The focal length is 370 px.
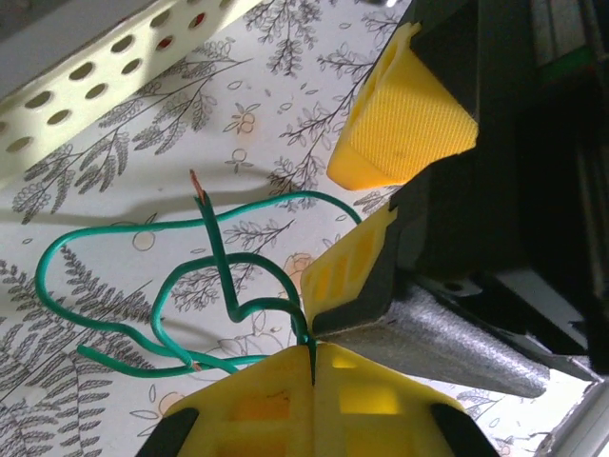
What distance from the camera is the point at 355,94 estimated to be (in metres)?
0.17

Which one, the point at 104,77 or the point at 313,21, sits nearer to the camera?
the point at 104,77

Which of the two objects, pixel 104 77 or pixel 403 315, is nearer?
pixel 403 315

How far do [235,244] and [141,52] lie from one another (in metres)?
0.08

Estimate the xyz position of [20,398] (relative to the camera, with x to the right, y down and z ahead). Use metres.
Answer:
(-0.105, 0.062, 0.134)

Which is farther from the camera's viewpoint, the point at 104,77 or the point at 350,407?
the point at 104,77

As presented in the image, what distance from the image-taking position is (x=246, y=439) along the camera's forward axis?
0.198ft

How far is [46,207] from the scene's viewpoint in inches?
5.49

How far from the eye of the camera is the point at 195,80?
155 millimetres

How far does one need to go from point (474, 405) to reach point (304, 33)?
0.19 metres

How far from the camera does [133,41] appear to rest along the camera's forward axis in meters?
0.12

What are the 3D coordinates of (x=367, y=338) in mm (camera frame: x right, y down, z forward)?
(12, 22, 74)

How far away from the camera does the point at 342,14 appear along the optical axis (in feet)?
0.57

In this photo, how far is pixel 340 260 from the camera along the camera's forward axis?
0.09m

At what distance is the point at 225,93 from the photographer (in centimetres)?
15.8

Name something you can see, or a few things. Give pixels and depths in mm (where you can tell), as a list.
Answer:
- perforated tray wall [87, 77]: 114 mm
- dark green cable [286, 197]

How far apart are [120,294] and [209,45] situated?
110mm

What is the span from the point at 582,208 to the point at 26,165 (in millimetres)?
162
